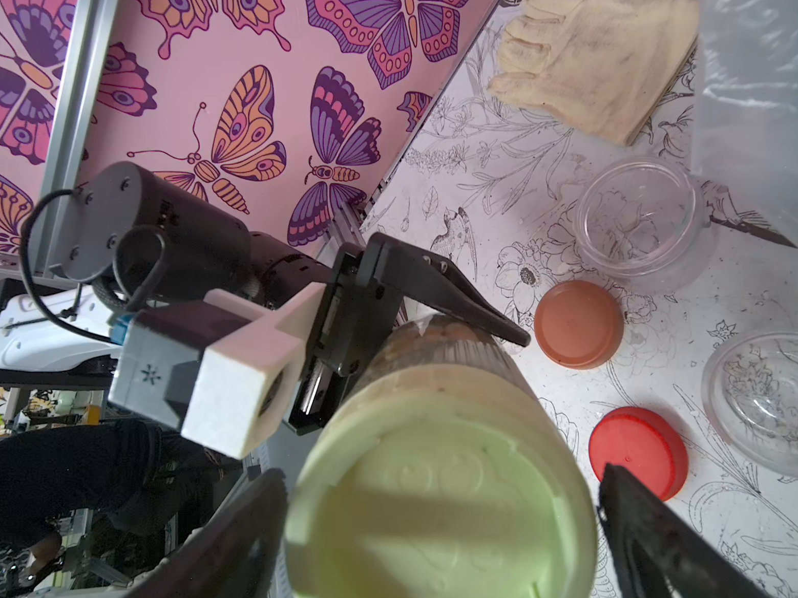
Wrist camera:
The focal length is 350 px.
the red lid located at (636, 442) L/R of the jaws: right
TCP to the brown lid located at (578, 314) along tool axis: 23.3 cm
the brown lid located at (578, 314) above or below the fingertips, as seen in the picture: above
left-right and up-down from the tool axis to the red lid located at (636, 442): right 15.6 cm, down 13.9 cm
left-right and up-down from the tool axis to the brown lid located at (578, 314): right 13.2 cm, down 8.1 cm
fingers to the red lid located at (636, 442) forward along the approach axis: 13.9 cm
